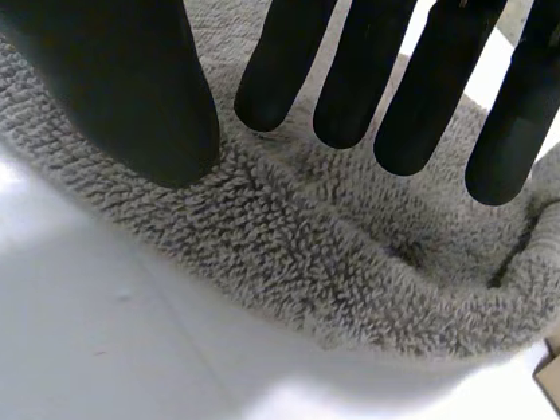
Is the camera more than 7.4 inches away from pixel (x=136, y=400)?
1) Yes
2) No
2
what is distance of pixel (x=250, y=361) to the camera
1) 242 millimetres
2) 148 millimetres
2
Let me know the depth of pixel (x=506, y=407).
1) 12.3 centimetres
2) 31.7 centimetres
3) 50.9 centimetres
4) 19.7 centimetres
4
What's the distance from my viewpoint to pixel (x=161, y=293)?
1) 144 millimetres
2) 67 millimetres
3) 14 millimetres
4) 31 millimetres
1
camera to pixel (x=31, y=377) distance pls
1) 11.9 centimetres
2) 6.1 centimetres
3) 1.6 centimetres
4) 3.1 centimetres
1
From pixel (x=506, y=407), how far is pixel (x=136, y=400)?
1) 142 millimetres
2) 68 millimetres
1
